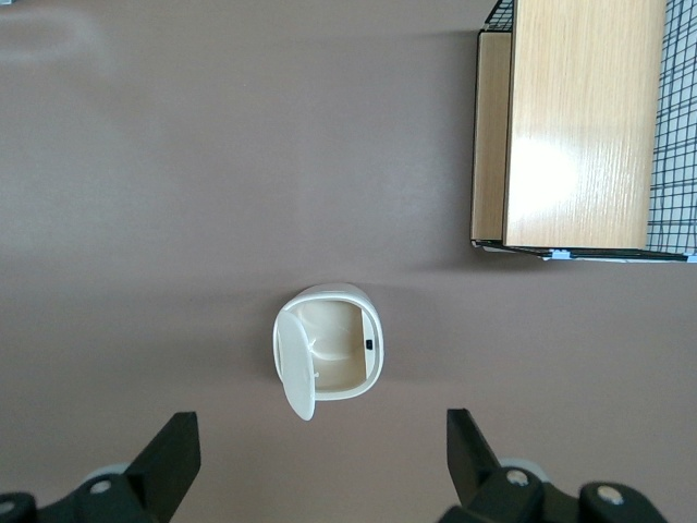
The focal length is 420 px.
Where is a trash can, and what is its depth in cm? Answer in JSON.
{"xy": [327, 351], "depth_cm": 64.3}
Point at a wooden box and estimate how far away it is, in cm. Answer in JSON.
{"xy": [572, 125], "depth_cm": 45.8}
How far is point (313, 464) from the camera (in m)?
0.66
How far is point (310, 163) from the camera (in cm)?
62.2
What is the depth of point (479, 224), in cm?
60.5
